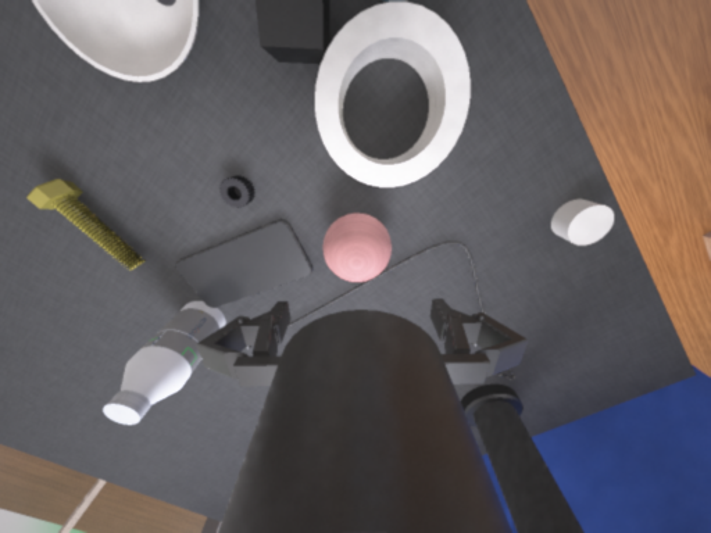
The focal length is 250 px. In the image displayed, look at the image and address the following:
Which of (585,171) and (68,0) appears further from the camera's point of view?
(585,171)

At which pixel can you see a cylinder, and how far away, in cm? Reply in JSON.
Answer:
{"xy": [582, 221], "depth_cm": 23.5}

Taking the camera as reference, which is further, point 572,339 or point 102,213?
point 572,339

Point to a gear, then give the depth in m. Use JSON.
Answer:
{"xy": [232, 195], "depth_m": 0.245}

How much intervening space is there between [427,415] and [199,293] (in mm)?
319

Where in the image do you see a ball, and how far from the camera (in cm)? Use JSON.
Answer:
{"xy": [357, 247], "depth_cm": 20.9}

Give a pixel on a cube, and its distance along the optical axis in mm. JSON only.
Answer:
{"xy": [295, 29], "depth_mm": 161}

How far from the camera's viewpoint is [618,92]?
725 millimetres

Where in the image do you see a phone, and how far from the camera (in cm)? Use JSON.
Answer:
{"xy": [246, 264], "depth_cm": 28.3}

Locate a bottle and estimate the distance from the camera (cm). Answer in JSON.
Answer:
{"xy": [164, 362], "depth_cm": 24.2}

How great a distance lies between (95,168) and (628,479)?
2.520 ft

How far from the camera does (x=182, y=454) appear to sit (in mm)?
505

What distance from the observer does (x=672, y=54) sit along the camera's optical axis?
68.2 centimetres

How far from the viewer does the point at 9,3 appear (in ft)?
0.619

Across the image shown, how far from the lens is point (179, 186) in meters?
0.251

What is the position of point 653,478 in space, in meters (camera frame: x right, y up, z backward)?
(0.408, -0.290, -0.338)

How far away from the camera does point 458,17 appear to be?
18.7 centimetres

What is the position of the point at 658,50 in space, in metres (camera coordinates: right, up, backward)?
(0.836, 0.595, -0.679)

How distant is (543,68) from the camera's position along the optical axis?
20.0cm

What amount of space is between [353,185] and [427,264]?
0.404ft

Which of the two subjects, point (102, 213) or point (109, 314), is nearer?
point (102, 213)

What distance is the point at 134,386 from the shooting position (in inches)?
8.89

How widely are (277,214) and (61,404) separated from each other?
21.69 inches
